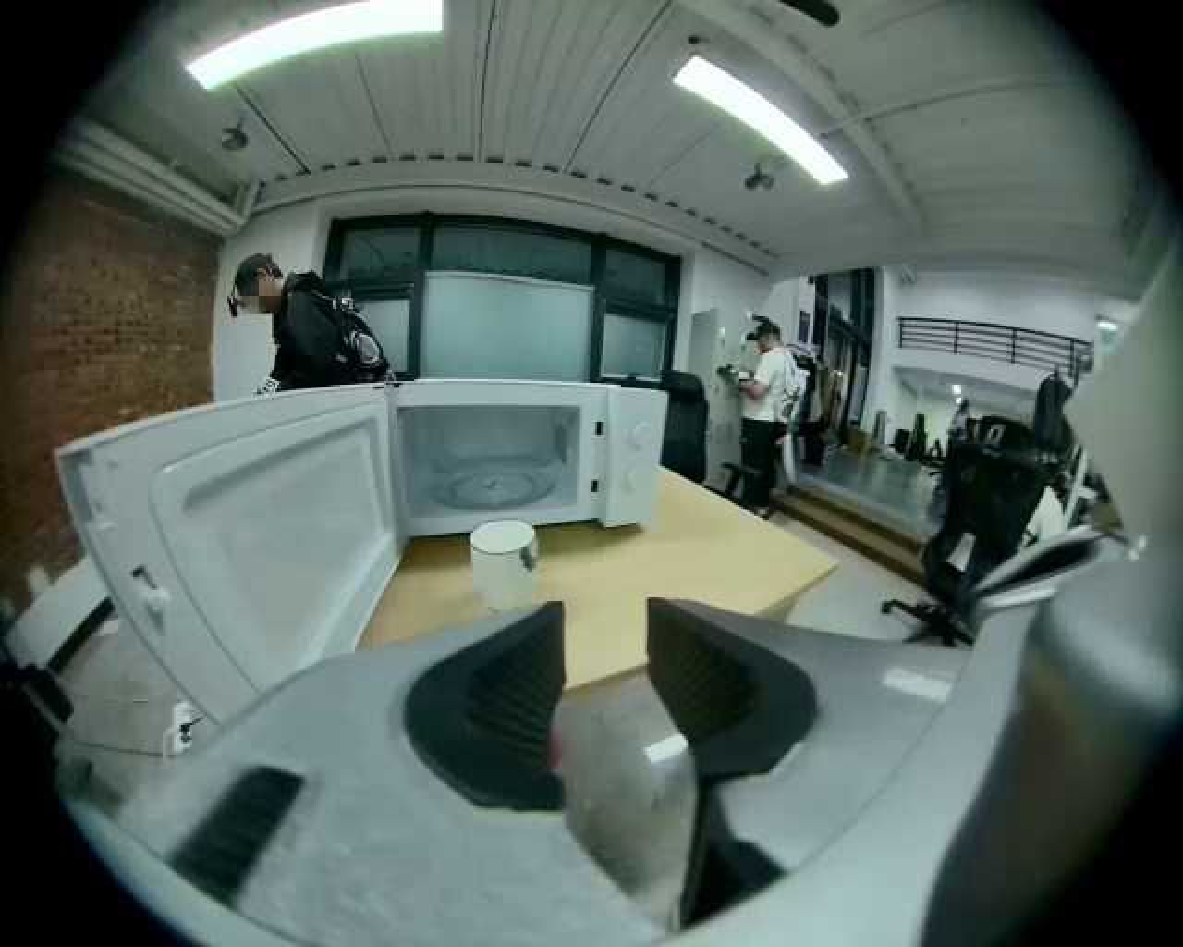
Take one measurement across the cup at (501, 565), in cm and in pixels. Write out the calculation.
Real span ~ 7.1 cm
Opposite edges: (472, 565), (535, 565)
Apparent span = 535 - 472 = 63 px
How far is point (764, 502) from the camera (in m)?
2.313
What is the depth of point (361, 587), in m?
0.240
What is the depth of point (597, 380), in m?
2.727
